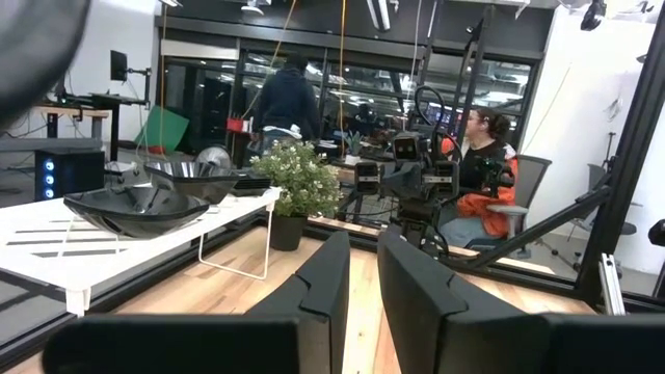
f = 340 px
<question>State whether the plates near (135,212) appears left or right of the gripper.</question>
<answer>Looks like left.</answer>
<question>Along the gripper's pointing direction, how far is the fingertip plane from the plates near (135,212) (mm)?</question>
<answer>About 165 mm, forward only.</answer>
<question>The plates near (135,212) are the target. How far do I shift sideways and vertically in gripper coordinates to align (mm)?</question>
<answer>Shift 181 mm to the left and 60 mm down.</answer>
